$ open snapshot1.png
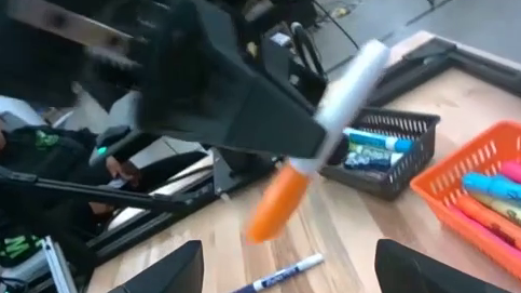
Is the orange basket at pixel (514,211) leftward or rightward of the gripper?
right
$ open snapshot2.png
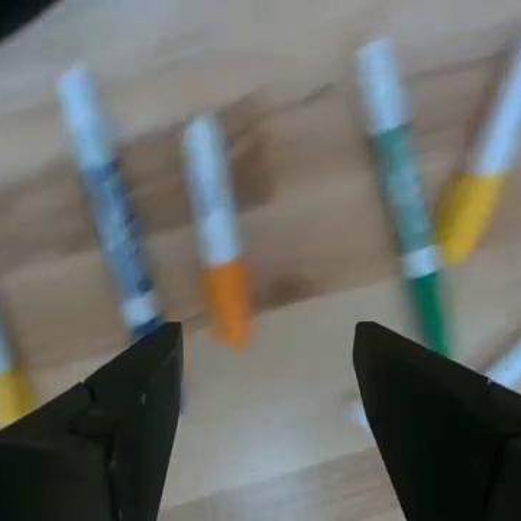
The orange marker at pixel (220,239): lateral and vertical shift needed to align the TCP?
left 1.4 centimeters; up 0.6 centimeters
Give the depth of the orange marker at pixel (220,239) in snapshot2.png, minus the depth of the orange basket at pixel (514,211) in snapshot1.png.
-13.4 centimeters
